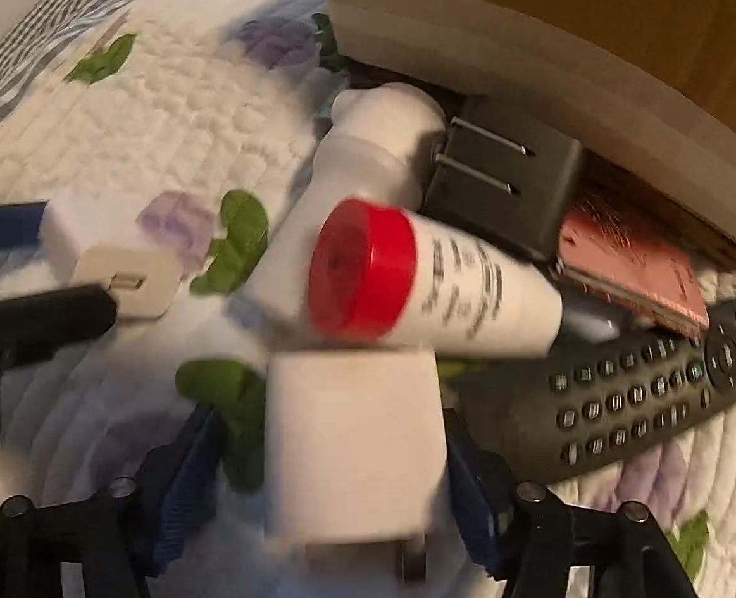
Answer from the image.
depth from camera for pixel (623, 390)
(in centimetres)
Somewhere near 10.3 cm.
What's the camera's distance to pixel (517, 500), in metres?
That's 0.070 m.
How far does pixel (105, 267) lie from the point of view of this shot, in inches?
About 3.7 in from the camera.
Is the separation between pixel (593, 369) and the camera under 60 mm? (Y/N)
N
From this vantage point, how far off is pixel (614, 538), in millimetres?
58 mm or so.
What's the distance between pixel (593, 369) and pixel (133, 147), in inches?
approx 7.9 in
